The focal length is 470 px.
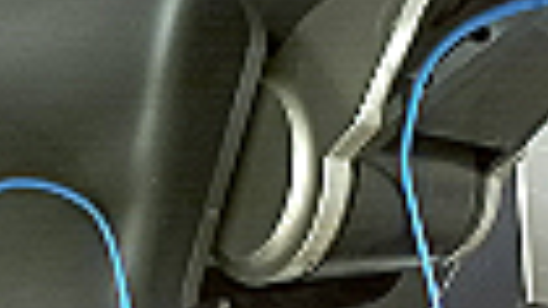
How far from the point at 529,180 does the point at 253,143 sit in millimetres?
1189

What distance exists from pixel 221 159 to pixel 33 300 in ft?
0.38

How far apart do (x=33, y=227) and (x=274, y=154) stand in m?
0.12

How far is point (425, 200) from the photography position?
268mm

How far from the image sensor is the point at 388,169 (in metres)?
0.24

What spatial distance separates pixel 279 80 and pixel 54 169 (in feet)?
0.40

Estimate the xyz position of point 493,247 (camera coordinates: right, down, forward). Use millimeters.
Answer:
(603, 258, 1286)

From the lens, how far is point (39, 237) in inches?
9.20

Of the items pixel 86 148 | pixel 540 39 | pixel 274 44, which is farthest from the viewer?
pixel 274 44

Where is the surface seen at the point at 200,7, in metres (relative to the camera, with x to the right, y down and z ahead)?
(-0.040, -0.081, 0.256)

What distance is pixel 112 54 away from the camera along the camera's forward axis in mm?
242

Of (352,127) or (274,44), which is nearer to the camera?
(352,127)

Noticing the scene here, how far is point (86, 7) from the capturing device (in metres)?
0.23

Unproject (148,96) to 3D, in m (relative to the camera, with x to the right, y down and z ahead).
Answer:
(-0.068, -0.032, 0.256)

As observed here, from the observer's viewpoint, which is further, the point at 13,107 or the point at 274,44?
the point at 274,44

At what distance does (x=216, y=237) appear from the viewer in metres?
0.27

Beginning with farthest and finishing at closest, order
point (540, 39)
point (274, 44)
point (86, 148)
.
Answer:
1. point (274, 44)
2. point (86, 148)
3. point (540, 39)

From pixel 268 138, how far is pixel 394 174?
0.224ft

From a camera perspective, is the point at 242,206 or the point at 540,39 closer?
the point at 540,39

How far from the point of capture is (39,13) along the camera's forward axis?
220mm

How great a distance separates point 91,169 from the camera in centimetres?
24.6

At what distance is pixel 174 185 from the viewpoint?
0.862ft

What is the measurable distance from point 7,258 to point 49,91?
0.08 meters
